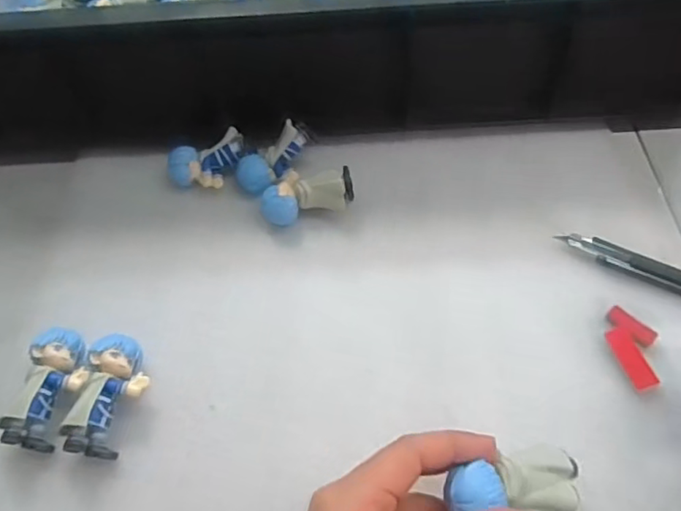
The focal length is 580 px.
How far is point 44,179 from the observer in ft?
1.420

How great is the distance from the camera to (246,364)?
0.346 meters

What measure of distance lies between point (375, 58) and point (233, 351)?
211mm

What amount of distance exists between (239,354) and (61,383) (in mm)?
97

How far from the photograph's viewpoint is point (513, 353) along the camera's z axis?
34.1 centimetres

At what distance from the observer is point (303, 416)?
0.330 metres

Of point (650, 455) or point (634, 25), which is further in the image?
point (634, 25)

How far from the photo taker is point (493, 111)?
0.409m

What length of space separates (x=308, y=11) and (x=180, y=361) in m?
0.222

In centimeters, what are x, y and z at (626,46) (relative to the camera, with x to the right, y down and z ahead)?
(18.8, -13.8, 36.2)

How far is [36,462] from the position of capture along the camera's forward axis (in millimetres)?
325

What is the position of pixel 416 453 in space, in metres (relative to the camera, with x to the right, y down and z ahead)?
(0.031, 0.080, 0.256)

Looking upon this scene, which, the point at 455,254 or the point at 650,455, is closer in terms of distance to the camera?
the point at 650,455

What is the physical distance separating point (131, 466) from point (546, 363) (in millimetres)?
231

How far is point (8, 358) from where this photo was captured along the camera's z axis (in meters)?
0.357

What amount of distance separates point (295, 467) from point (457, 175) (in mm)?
214

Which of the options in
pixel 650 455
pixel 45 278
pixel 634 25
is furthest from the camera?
pixel 45 278

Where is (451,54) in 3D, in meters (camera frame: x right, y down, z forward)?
(0.073, -0.133, 0.362)

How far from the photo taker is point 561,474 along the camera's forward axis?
274 mm

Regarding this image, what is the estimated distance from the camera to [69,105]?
0.405m

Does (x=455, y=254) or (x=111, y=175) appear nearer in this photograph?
(x=455, y=254)

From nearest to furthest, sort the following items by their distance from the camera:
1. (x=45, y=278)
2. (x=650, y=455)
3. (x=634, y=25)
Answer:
1. (x=650, y=455)
2. (x=634, y=25)
3. (x=45, y=278)

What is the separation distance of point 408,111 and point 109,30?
0.208 metres
